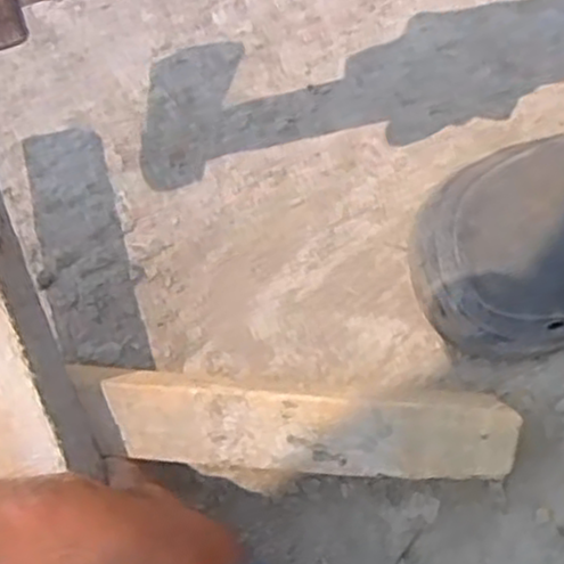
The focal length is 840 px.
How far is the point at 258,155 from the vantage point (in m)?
0.506

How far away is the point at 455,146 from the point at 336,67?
0.090 m

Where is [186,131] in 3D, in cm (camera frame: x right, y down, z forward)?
(-5.8, -9.1, 51.1)

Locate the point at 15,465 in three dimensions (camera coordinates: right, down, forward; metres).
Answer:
(-0.107, 0.074, 0.330)

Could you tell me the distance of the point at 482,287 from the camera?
0.425 meters

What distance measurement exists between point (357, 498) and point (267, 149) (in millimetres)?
212

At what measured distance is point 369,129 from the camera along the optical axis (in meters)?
0.512

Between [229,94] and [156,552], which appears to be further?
[229,94]

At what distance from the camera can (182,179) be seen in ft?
1.638

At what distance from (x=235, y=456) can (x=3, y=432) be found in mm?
105

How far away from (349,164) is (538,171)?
108 millimetres

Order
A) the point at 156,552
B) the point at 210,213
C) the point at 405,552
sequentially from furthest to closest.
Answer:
the point at 210,213 → the point at 405,552 → the point at 156,552

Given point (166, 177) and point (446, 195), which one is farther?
point (166, 177)

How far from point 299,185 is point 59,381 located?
0.205m

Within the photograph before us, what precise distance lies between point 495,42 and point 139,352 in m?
0.296

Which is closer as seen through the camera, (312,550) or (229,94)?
(312,550)

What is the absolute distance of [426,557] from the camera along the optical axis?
1.359 ft

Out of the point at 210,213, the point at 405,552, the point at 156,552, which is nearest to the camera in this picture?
the point at 156,552

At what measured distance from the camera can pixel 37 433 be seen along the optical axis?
331 mm

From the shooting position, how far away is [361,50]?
535 mm

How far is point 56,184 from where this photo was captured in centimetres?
49.7

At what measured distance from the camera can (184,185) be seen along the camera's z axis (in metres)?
0.498

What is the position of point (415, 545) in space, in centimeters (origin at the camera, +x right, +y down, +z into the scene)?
(6.6, 13.2, 41.6)
